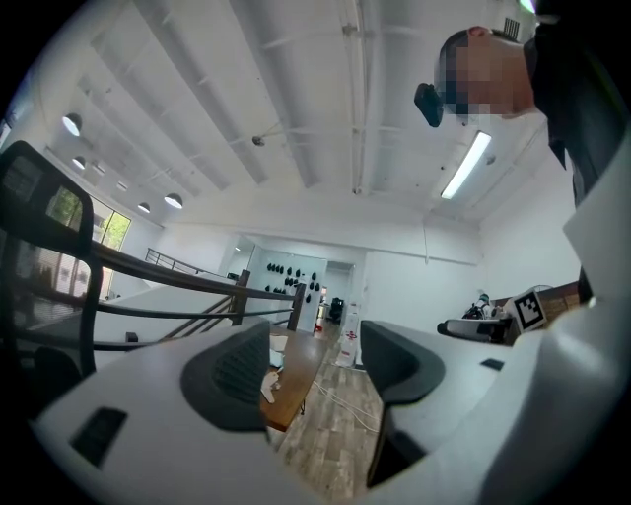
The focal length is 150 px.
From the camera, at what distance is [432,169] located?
201.8 centimetres

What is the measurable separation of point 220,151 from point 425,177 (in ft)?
14.520

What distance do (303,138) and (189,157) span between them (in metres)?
3.052

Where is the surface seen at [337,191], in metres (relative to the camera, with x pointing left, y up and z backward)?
(-0.494, 1.307, -3.245)

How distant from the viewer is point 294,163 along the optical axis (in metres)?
2.697

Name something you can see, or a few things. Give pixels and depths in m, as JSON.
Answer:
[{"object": "table", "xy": [296, 372], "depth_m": 0.546}]

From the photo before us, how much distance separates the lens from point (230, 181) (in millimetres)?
3895

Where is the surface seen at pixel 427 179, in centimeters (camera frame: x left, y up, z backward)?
(-208.3, 131.0, -224.0)

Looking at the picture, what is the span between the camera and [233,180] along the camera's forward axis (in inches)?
149.26

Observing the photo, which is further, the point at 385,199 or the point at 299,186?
the point at 299,186

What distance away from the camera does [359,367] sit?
79.68 inches

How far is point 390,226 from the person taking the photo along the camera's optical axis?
2.705 metres

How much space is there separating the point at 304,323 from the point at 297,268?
67.67 inches

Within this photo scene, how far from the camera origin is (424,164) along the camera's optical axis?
2.011 meters

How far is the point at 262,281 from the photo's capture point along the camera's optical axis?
4.826m

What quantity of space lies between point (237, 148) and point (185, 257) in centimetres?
355.9

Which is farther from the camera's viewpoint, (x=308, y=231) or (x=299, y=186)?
(x=299, y=186)

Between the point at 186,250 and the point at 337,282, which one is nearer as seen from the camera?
the point at 186,250
